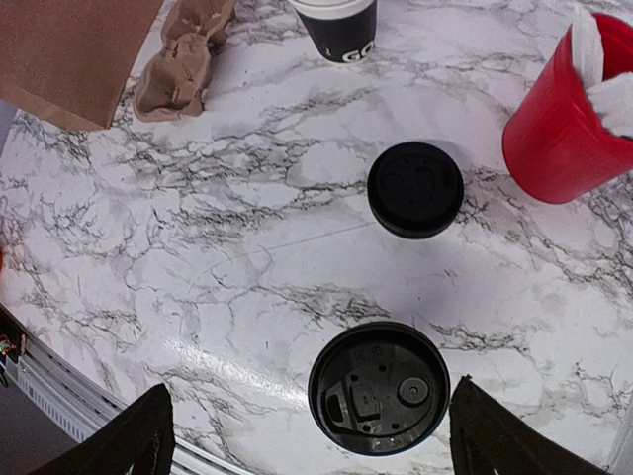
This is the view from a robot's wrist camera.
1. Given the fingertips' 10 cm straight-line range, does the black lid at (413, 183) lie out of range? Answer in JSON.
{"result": true}
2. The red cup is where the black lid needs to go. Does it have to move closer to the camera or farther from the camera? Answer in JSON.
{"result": "closer"}
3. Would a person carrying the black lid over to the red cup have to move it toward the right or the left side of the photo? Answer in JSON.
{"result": "right"}
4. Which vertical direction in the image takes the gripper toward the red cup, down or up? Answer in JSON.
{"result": "up"}
